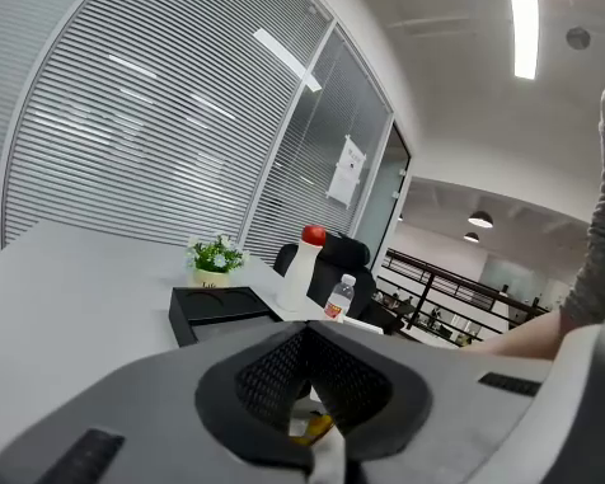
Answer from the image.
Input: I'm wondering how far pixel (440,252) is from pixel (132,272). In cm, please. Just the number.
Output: 599.9
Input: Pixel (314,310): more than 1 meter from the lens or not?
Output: no
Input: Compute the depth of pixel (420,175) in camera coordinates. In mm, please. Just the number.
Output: 2392
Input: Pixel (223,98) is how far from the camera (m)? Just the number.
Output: 0.699
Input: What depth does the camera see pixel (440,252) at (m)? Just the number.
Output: 4.630
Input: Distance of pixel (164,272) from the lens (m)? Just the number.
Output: 0.554
